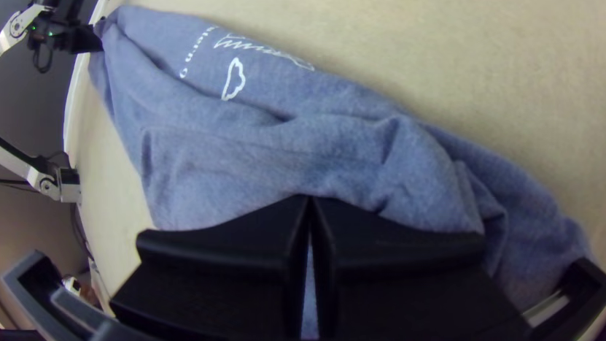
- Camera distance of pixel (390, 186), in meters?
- In camera coordinates, pixel (390, 186) has a depth of 0.081 meters.
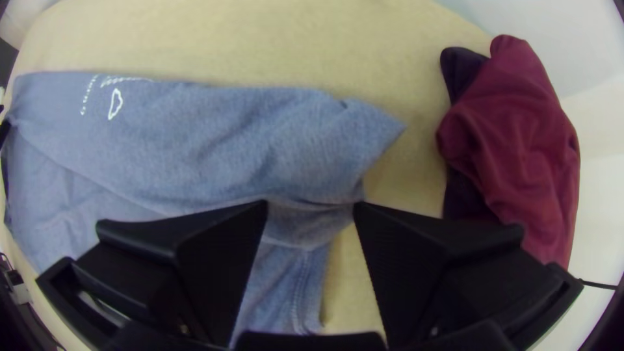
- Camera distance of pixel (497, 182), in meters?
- In camera coordinates, pixel (497, 182) has a depth of 0.098 meters.
